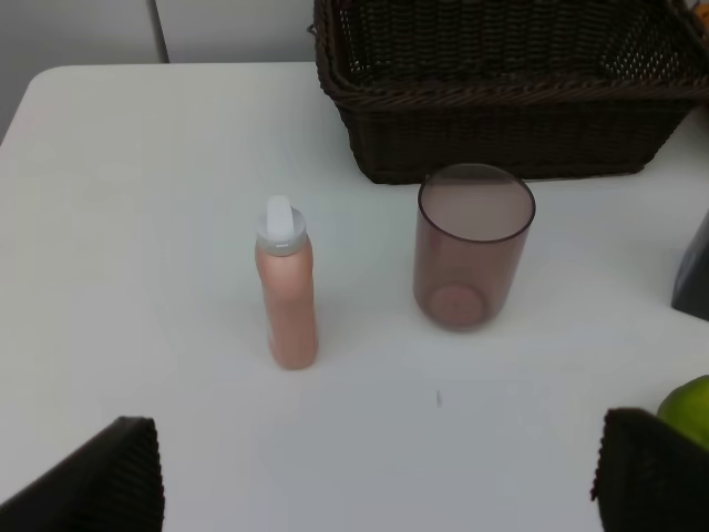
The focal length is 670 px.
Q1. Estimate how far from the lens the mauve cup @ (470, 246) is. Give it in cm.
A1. Maybe 38.3 cm.

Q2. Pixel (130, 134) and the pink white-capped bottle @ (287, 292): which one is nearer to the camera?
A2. Going with the pink white-capped bottle @ (287, 292).

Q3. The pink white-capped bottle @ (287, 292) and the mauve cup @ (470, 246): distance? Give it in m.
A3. Approximately 0.107 m.

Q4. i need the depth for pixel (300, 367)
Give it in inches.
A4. Looks like 17.3 in.

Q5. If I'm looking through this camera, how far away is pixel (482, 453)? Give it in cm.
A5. 40.2 cm.

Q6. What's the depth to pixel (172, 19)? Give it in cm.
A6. 65.3 cm, roughly.

